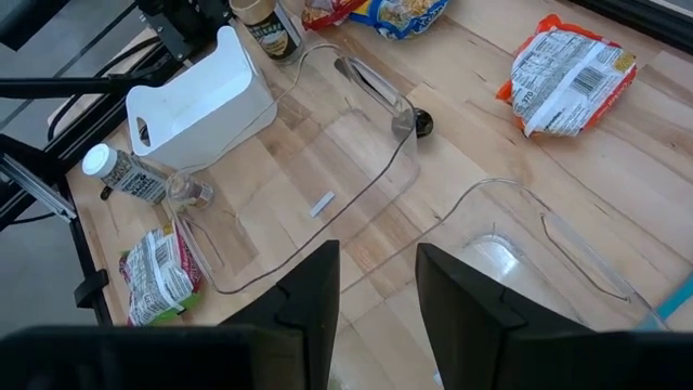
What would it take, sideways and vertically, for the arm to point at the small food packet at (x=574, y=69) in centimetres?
22.0 cm to the right / 5.3 cm up.
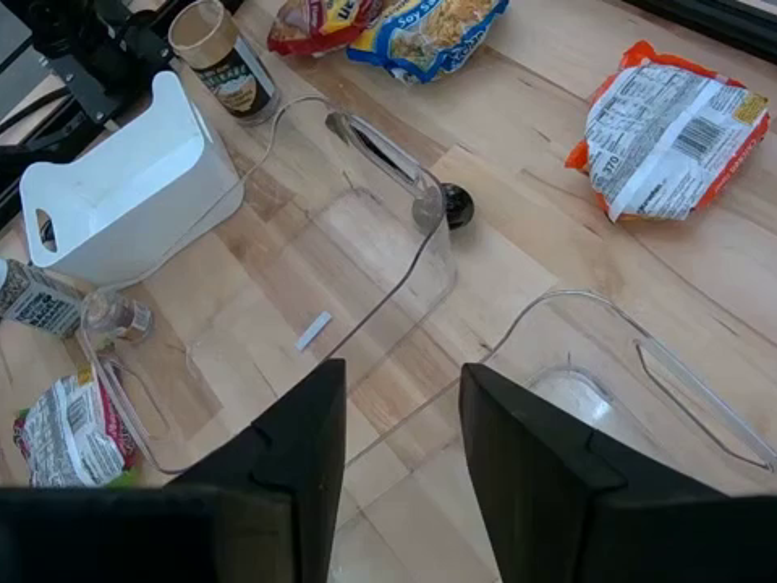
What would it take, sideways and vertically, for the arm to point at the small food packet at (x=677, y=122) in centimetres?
20.9 cm to the right / 4.1 cm up.
